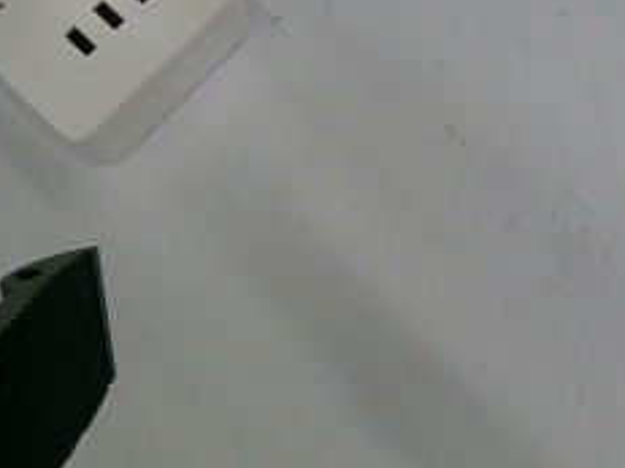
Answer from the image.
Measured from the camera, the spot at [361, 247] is 0.225 m away.
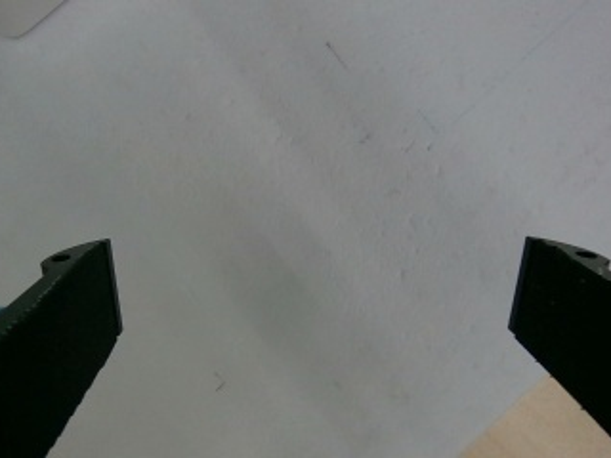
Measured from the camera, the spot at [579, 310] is 0.081 m away.
